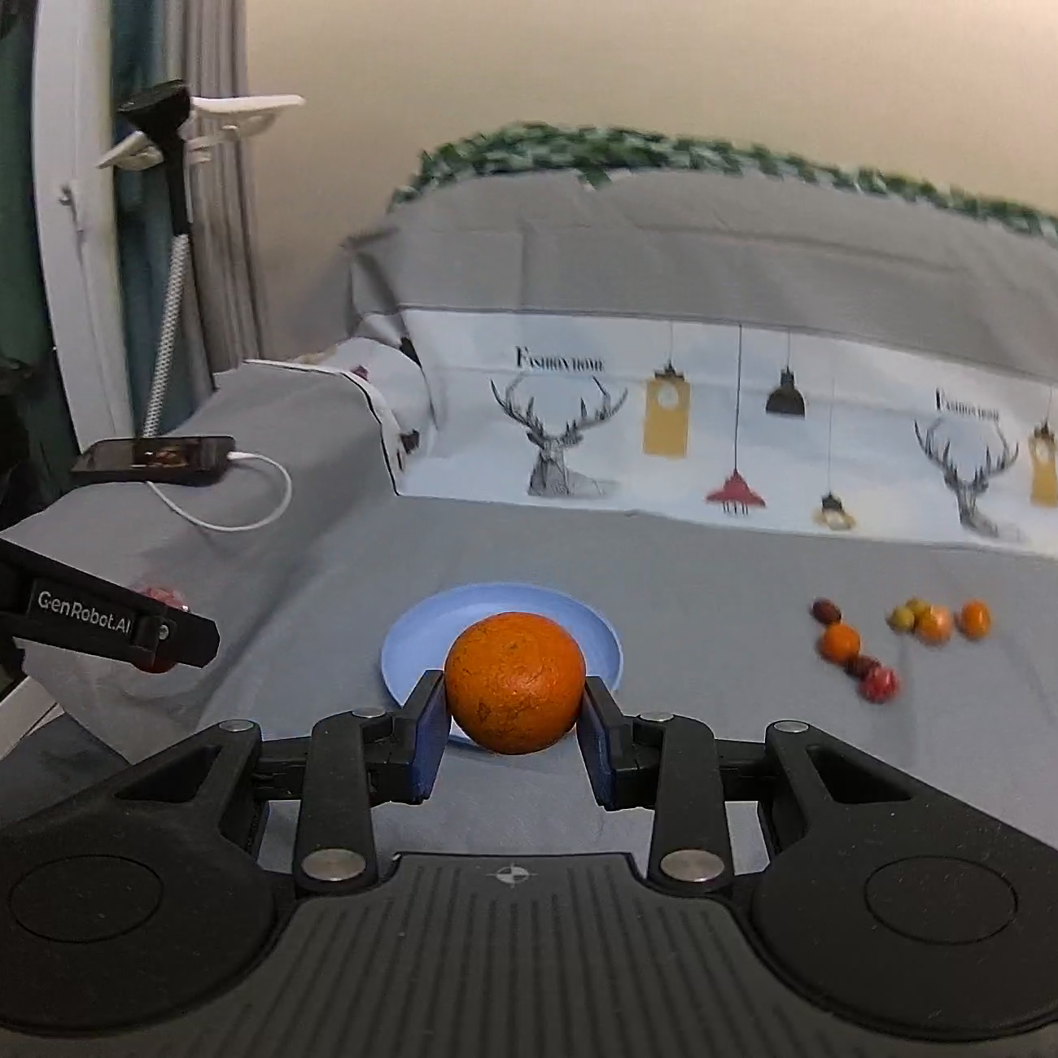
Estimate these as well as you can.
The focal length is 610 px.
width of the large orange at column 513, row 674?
The physical width of the large orange at column 513, row 674 comes out to 3.0 centimeters.
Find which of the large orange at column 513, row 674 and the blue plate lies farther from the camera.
In terms of distance to the camera, between the large orange at column 513, row 674 and the blue plate the larger belongs to the blue plate.
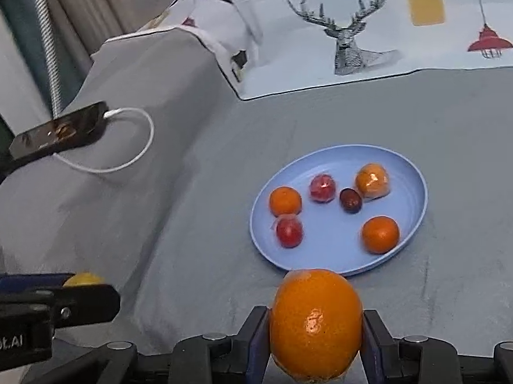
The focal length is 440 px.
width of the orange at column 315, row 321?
The physical width of the orange at column 315, row 321 comes out to 2.8 centimeters.
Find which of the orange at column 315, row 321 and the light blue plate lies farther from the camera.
In terms of distance to the camera, between the orange at column 315, row 321 and the light blue plate the larger belongs to the light blue plate.
